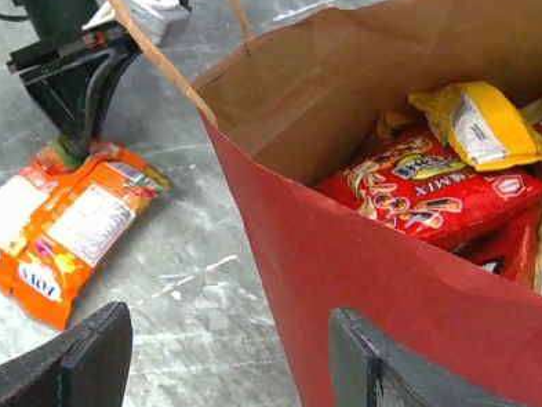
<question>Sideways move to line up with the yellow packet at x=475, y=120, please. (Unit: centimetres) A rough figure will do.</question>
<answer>right by 15</answer>
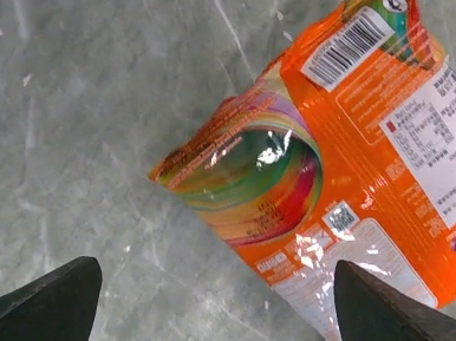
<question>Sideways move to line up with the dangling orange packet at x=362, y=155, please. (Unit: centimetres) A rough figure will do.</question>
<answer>right by 5</answer>
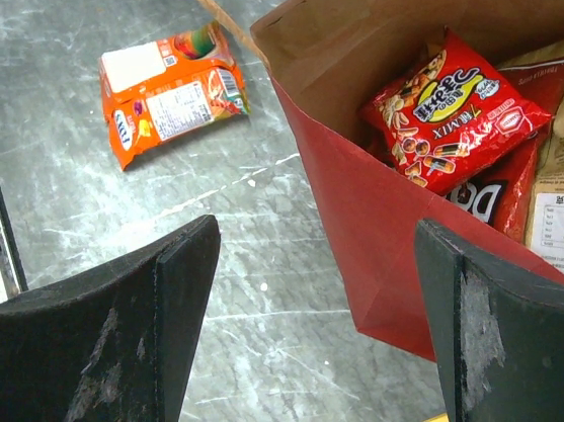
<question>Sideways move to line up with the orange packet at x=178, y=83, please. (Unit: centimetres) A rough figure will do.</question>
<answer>left by 16</answer>
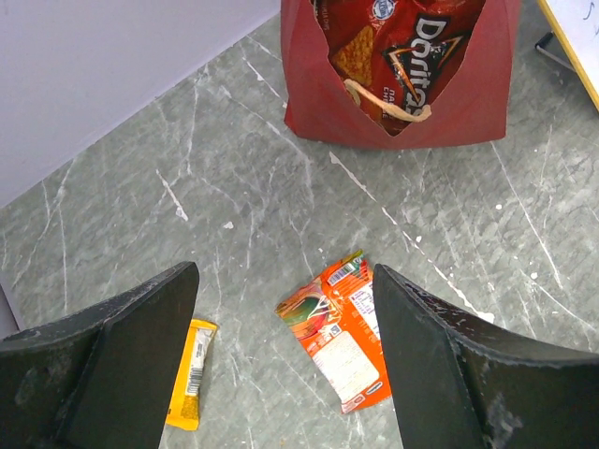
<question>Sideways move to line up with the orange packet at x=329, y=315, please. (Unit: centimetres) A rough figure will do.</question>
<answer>right by 3</answer>
